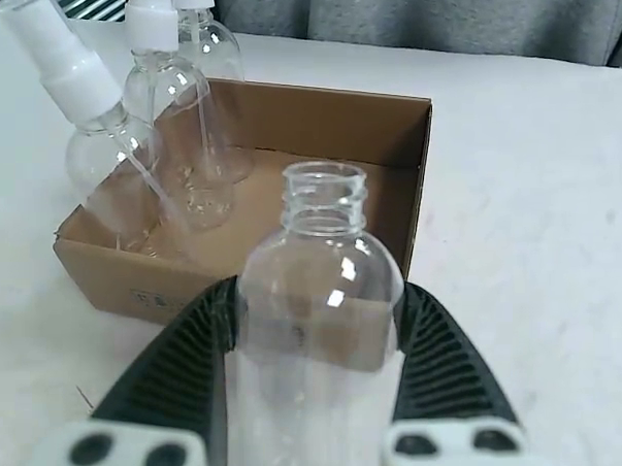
Input: How far does the point at (288, 109) lie from the point of view of this shot? Answer in a sentence.
Output: I'd estimate 0.290 m.
Input: Not the pixel distance, the real one: how far is the point at (20, 118) from the point at (594, 387)? Tell me briefly.
Output: Roughly 0.428 m.
Input: Estimate depth: the point at (20, 118). Answer in a sentence.
Output: The camera is 0.377 m from the point at (20, 118).
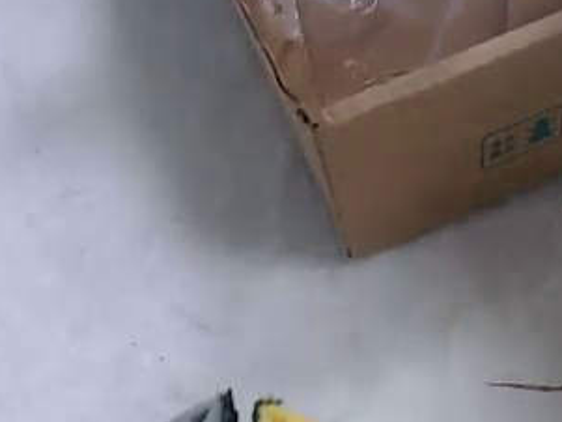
Input: How far does the point at (348, 275) lie from the point of view of this shot? Answer in a sentence.
Output: I'd estimate 0.194 m.
Input: Not the pixel distance, the real one: how far is the point at (531, 6) from the point at (62, 56)? Tell me briefly.
Output: Roughly 0.133 m.
Input: Estimate depth: the point at (531, 6). Answer in a sentence.
Output: The camera is 0.222 m from the point at (531, 6).
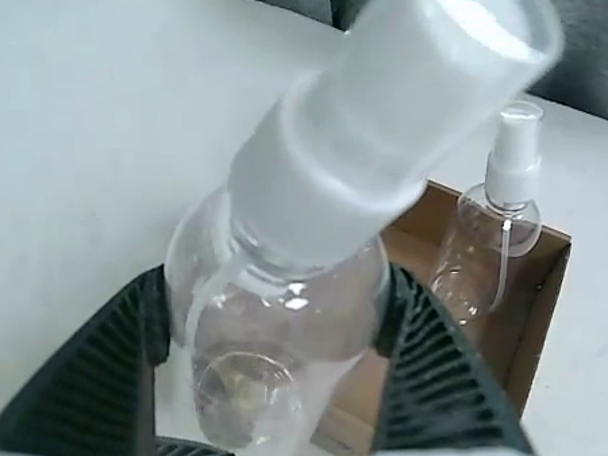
Input: How far does the point at (418, 87) lie from the point of view of this shot? Answer in a sentence.
Output: I'd estimate 0.073 m.
Input: Not the pixel distance, the real one: how far is the point at (18, 426) from the point at (418, 87)? Tell me briefly.
Output: Roughly 0.068 m.
Input: Estimate depth: the point at (299, 171). Answer in a sentence.
Output: The camera is 0.088 m from the point at (299, 171).
